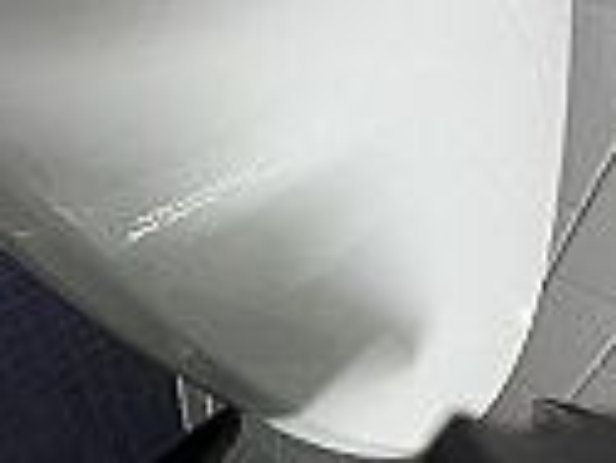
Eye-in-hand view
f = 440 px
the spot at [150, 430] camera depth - 42.9 inches
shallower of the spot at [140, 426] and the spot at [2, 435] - the spot at [2, 435]
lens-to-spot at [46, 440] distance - 32.6 inches
